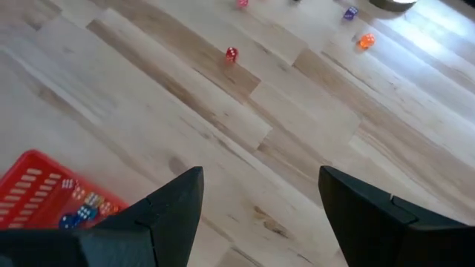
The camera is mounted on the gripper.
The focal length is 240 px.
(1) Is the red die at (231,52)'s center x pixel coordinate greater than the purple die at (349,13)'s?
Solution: no
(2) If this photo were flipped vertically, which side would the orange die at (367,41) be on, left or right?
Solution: right
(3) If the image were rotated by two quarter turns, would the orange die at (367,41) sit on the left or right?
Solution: left
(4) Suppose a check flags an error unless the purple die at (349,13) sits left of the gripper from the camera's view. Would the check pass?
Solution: no
